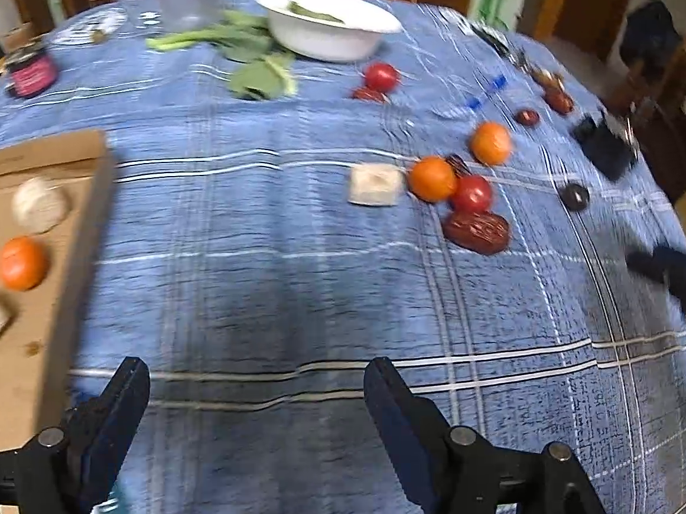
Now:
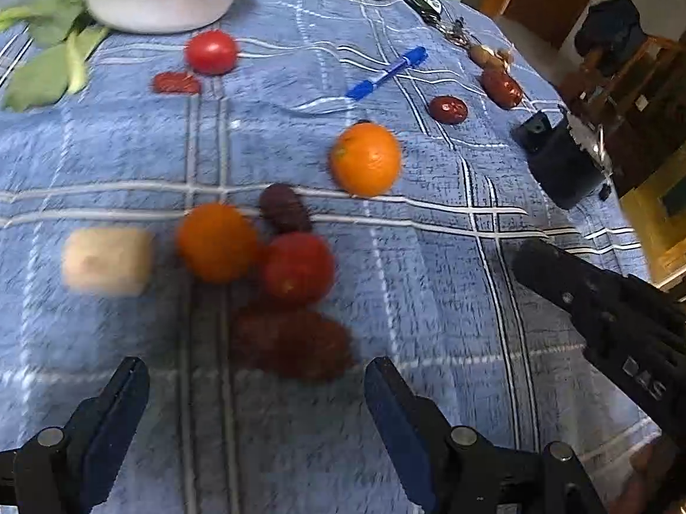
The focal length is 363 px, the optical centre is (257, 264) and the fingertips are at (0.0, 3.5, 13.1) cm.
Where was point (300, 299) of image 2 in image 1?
[480, 208]
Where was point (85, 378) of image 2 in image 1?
[368, 251]
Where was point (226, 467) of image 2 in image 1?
[457, 302]
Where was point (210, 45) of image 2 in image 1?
[381, 73]
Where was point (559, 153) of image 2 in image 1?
[603, 143]
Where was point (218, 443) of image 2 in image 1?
[450, 288]
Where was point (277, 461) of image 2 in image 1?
[482, 299]
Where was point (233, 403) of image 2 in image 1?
[453, 266]
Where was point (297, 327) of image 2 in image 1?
[479, 226]
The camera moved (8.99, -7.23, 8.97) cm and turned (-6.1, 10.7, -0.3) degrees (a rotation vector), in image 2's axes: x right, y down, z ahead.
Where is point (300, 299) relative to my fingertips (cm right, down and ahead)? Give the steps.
Same point in image 1: (480, 208)
Lens distortion: too large to triangulate
Estimated depth ≈ 12.9 cm
Right of the camera = (x − centre x) × depth ÷ focal length = (300 − 257) × 12.9 ÷ 363 = 1.5 cm
Down from the camera = (y − centre y) × depth ÷ focal length = (299 − 264) × 12.9 ÷ 363 = 1.2 cm
Offset = (right, down, depth) − fingertips = (1.5, 1.2, 12.9) − (0.0, 3.5, 13.1) = (1.5, -2.3, -0.2) cm
Would closing now pinch that exact spot? no
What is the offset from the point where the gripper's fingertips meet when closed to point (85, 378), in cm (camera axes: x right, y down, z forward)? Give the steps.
Same point in image 1: (368, 251)
Lens distortion: too large to triangulate
Estimated depth ≈ 12.1 cm
Right of the camera ≈ -6.5 cm
Down from the camera ≈ 4.3 cm
Offset = (right, down, depth) − fingertips = (-6.5, 4.3, 12.1) − (0.0, 3.5, 13.1) = (-6.5, 0.8, -1.0) cm
Would closing now pinch that exact spot? no
